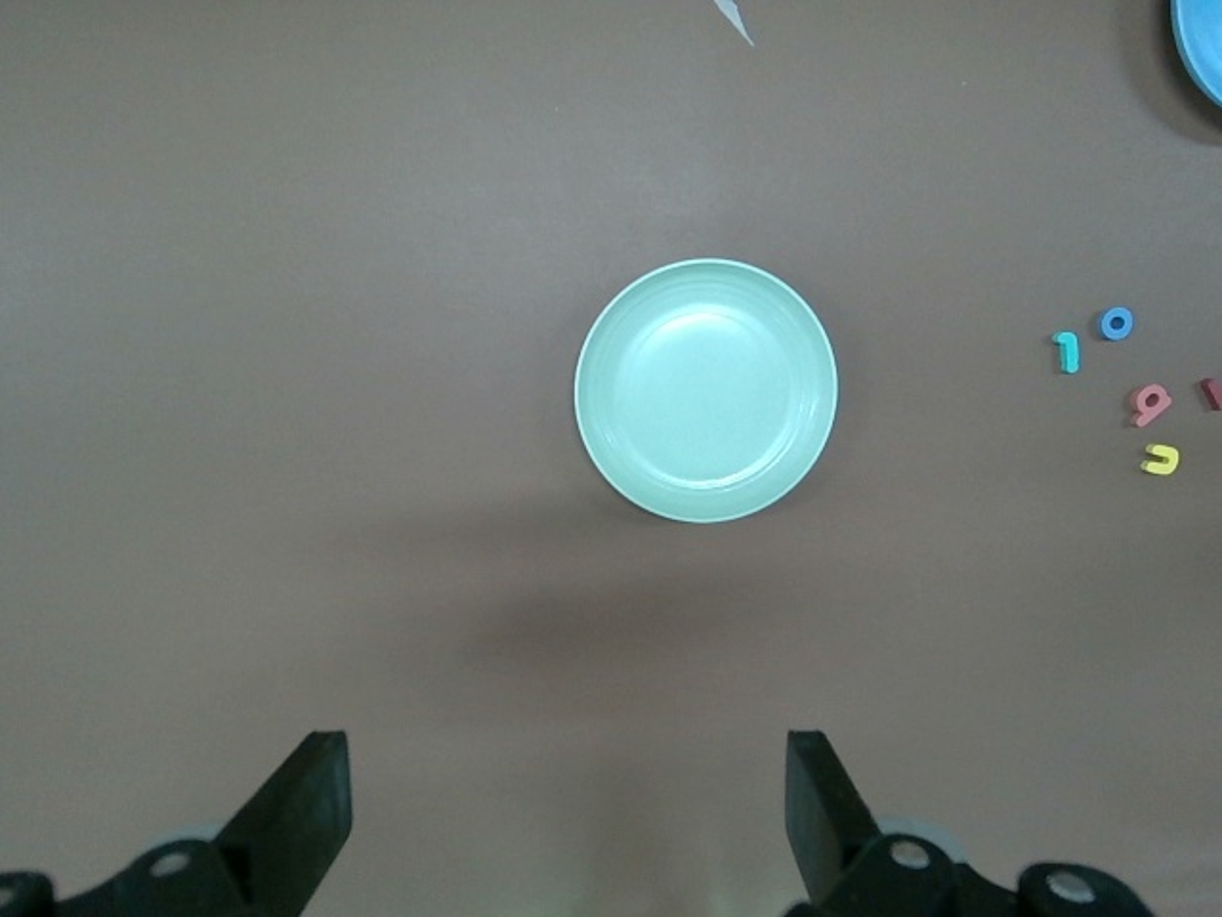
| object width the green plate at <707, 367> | 19.7 cm |
